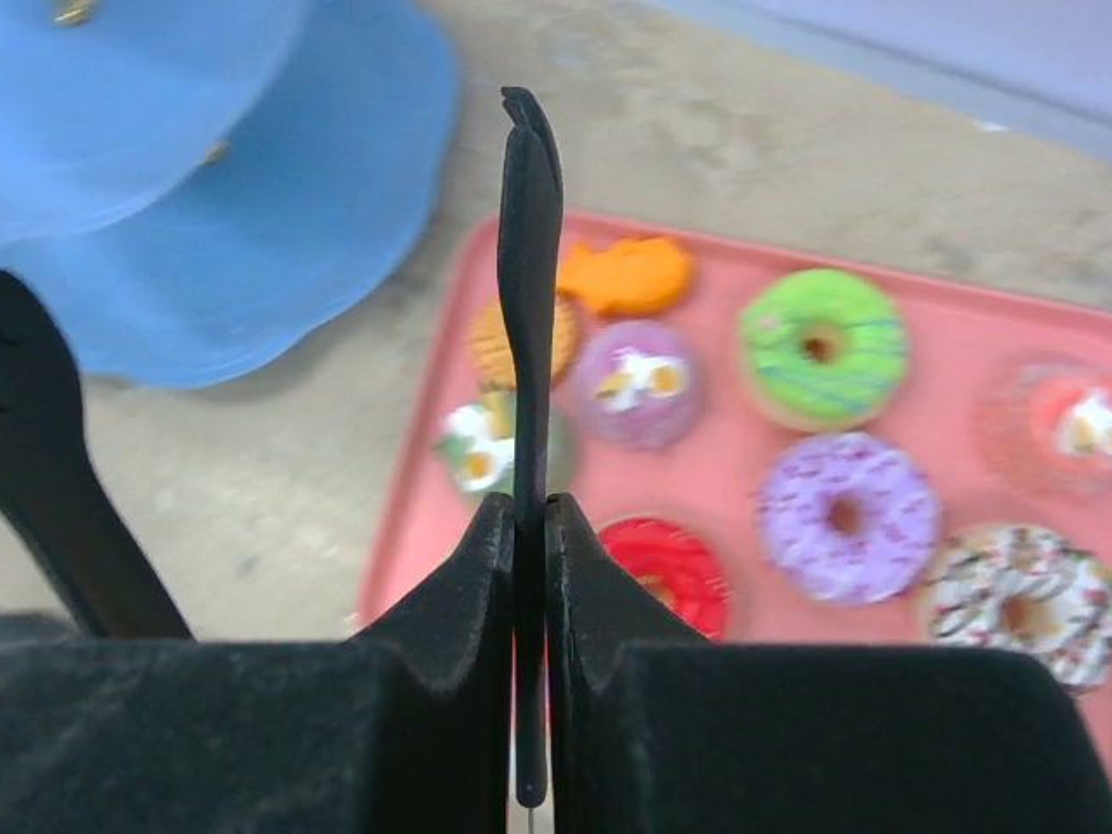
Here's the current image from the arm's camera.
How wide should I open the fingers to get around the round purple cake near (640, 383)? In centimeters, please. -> About 5.3 centimeters, judging by the image.
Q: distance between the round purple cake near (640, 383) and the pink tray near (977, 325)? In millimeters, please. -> It comes to 152 millimeters.
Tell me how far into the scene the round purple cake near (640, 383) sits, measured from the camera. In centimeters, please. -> About 30.1 centimeters from the camera.
